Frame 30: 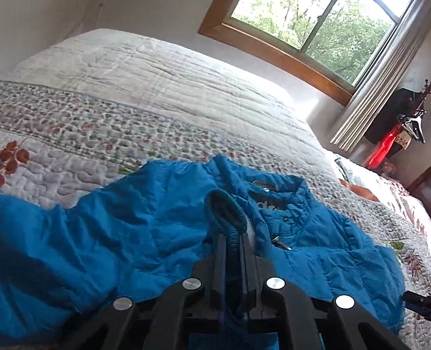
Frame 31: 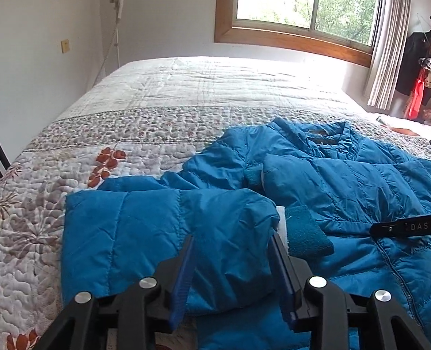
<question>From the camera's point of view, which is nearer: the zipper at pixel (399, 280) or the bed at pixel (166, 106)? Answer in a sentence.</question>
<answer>The zipper is closer.</answer>
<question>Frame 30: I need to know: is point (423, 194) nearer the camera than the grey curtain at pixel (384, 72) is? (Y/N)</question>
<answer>N</answer>
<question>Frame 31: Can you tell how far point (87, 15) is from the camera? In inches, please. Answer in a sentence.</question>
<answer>Its depth is about 46.5 inches.</answer>
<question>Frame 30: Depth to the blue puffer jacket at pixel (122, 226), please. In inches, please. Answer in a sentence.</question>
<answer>I'd say 8.3 inches.</answer>
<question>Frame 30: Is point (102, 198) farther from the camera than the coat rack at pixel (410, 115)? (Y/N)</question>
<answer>N</answer>
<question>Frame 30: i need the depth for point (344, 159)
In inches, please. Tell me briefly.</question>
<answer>58.1 inches.</answer>
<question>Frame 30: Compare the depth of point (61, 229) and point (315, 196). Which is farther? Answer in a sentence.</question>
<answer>Point (315, 196) sits farther back.</answer>
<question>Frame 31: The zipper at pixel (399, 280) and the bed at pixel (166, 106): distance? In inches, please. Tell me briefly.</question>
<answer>Approximately 23.0 inches.</answer>
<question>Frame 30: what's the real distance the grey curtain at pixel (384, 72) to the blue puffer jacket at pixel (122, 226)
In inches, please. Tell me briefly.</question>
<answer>approx 85.1 inches</answer>
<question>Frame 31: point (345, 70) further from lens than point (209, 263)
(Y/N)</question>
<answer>Y</answer>
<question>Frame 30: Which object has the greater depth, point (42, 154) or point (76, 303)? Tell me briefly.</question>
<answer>Probably point (42, 154).</answer>
